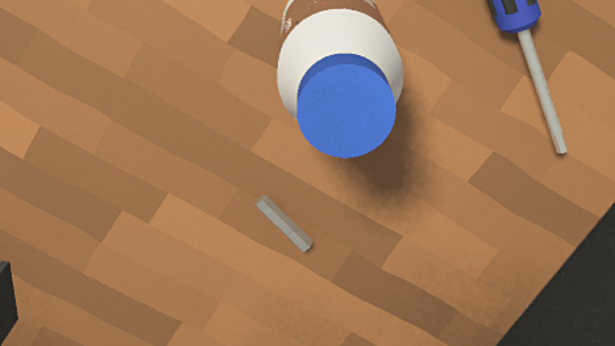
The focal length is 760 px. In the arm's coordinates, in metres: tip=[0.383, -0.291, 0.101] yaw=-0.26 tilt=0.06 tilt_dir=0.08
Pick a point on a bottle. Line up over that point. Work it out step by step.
Bottle: pixel (338, 67)
Spot straight below the gripper: (317, 74)
Gap right in the picture: about 0.006 m
Gap up in the picture: about 0.002 m
Picture right, in the arm's axes = (cos(yaw), sin(yaw)) = (cos(-0.26), sin(-0.26)) = (0.966, -0.257)
Picture up, in the arm's axes = (-sin(yaw), cos(yaw)) = (0.257, 0.966)
Move = gap right * picture right + gap up * picture up = 0.006 * (0.966, -0.257) + 0.002 * (0.257, 0.966) = (0.006, 0.000) m
Target = tip + move = (0.383, -0.291) + (0.006, 0.000) = (0.389, -0.291) m
Length of the move = sqrt(0.006^2 + 0.000^2) = 0.006 m
Lined up before moving (within 0.02 m)? 0.006 < 0.02, so yes
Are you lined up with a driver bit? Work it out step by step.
Driver bit: pixel (283, 223)
Spot straight below the gripper: (317, 74)
Gap right in the picture: about -0.013 m
Gap up in the picture: about -0.106 m
Picture right, in the arm's axes = (cos(yaw), sin(yaw)) = (cos(-0.26), sin(-0.26)) = (0.966, -0.257)
Picture up, in the arm's axes = (-sin(yaw), cos(yaw)) = (0.257, 0.966)
Move = gap right * picture right + gap up * picture up = -0.013 * (0.966, -0.257) + (-0.106) * (0.257, 0.966) = (-0.040, -0.099) m
Target = tip + move = (0.383, -0.291) + (-0.040, -0.099) = (0.343, -0.390) m
Length of the move = sqrt((-0.040)^2 + (-0.099)^2) = 0.107 m
Lined up (within 0.02 m)? 0.107 >= 0.02, so no
